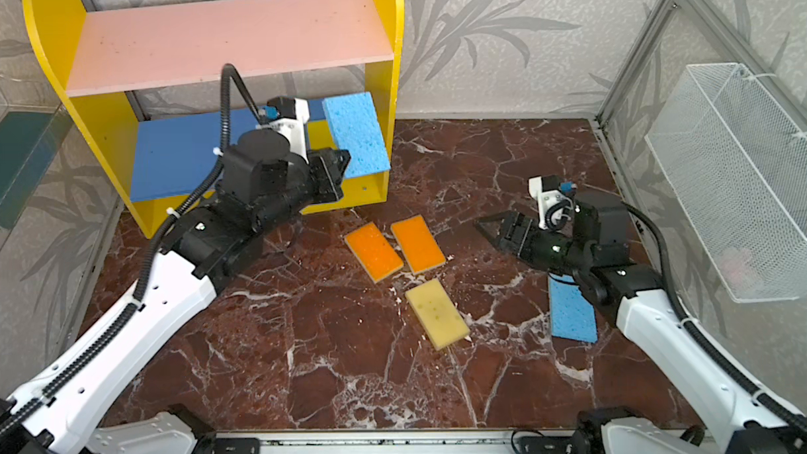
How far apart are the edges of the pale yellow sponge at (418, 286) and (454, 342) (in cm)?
11.6
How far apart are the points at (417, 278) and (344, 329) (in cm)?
17.7
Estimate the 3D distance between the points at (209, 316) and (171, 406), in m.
0.243
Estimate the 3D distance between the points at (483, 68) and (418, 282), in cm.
54.6
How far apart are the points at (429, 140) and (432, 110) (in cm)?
12.0
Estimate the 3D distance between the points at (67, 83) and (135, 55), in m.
0.106
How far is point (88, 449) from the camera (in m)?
0.482
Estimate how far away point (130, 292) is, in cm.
46.5
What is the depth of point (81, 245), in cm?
102.3
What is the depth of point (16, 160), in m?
0.665
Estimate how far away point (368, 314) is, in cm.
91.2
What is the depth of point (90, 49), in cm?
77.0
